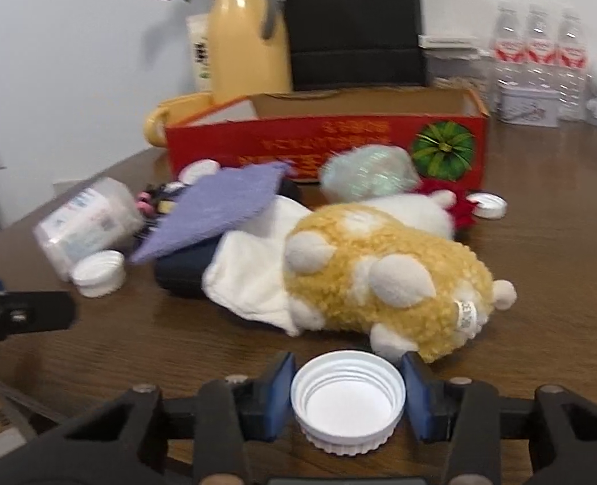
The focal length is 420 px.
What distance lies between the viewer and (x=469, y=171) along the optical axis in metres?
0.364

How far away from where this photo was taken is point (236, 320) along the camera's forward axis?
0.236 m

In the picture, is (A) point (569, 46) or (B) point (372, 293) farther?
(A) point (569, 46)

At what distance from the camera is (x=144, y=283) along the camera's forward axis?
0.288 m

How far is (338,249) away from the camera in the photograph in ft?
0.598

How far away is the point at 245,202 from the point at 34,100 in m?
1.365

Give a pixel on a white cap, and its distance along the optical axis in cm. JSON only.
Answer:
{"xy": [347, 401], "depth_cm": 13.0}

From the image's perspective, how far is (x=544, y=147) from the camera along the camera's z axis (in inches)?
19.56

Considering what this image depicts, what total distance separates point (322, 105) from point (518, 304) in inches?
18.21

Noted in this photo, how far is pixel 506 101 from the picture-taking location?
2.062 ft

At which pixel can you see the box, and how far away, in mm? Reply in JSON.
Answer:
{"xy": [330, 136], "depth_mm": 386}

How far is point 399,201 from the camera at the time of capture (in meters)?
0.233

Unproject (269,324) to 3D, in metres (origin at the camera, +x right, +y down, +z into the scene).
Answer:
(-0.016, 0.044, 0.229)

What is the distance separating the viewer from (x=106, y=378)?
7.98 inches

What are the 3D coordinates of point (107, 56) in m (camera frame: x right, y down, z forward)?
(-0.554, -0.527, 1.033)

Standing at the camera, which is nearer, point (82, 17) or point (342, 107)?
point (342, 107)

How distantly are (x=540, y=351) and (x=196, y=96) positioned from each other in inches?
27.05

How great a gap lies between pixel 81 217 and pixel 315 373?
0.810 ft
